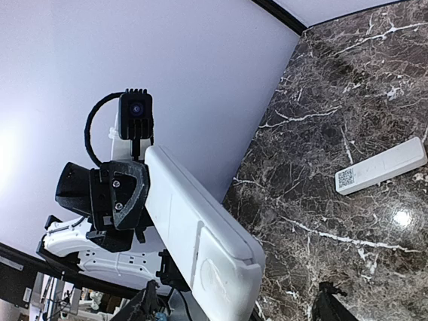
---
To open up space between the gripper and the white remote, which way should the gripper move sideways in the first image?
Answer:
left
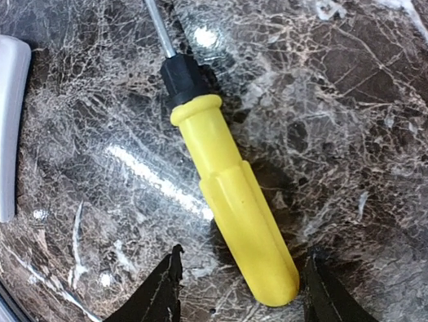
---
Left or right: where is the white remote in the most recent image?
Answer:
left
